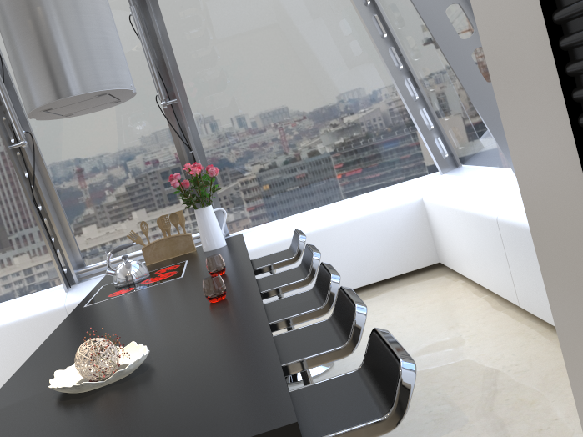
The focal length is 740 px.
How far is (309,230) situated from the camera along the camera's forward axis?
20.2ft

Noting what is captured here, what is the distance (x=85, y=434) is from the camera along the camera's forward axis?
194 centimetres

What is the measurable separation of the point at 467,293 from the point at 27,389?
11.4 ft

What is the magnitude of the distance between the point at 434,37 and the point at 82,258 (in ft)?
12.1

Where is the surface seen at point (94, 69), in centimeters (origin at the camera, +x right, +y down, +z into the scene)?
(-102, -77, 385)

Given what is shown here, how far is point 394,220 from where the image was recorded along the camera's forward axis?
6193mm

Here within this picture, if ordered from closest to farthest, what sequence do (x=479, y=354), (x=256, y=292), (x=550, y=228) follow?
1. (x=550, y=228)
2. (x=256, y=292)
3. (x=479, y=354)

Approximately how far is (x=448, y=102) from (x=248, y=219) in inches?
79.1

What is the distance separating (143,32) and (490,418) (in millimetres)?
3812

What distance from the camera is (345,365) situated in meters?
4.54

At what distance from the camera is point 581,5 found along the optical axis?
771mm

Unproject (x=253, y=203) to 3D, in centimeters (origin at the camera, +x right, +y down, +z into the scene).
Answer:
(-33, -13, 653)

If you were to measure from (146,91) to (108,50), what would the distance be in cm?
204

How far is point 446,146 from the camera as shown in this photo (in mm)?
6609

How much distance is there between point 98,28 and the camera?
13.0ft

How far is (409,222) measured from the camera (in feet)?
20.4

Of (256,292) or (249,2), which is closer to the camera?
(256,292)

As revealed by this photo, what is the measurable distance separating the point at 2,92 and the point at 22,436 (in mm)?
4067

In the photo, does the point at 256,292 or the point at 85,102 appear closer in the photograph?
the point at 256,292

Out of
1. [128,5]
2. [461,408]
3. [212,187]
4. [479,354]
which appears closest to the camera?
[461,408]

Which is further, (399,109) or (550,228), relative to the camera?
(399,109)

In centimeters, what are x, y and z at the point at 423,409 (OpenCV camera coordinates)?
(64, 92, 359)

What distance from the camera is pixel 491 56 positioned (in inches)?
42.7
